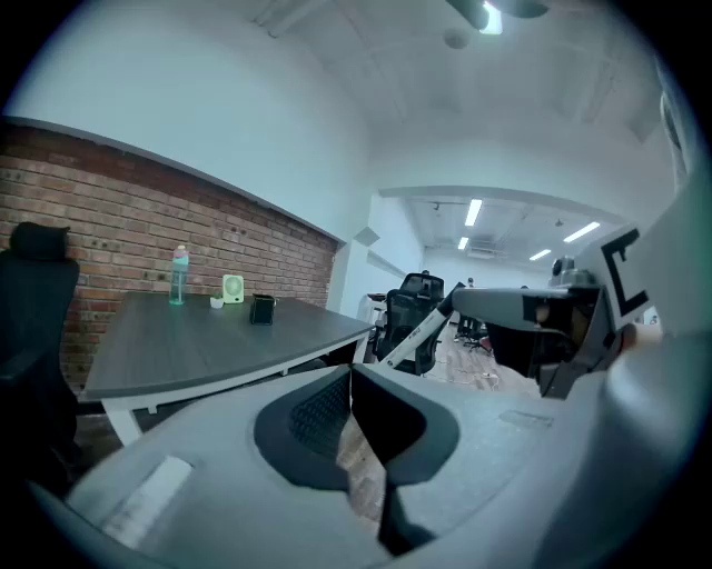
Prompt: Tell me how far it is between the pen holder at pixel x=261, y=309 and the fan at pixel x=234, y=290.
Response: roughly 0.39 m

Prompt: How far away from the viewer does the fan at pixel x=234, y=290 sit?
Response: Approximately 0.87 m.

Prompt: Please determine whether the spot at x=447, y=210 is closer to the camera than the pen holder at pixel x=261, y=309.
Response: No.

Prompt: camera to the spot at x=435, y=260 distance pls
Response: I'd say 5.55 m.

